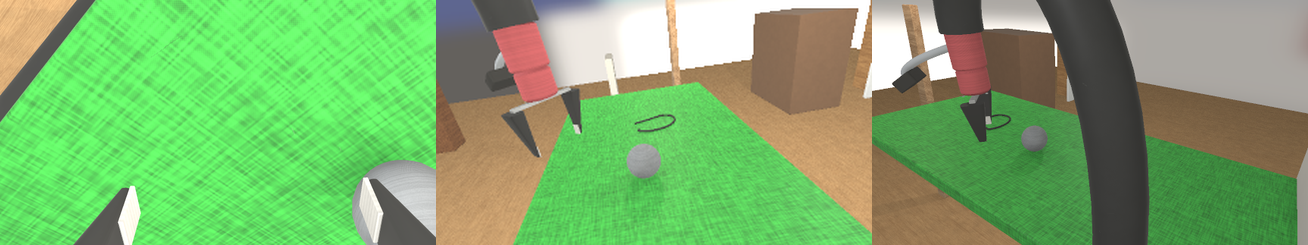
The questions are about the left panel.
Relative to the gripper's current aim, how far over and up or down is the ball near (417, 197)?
right 10 centimetres; down 6 centimetres
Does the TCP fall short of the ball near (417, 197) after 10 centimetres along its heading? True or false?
false
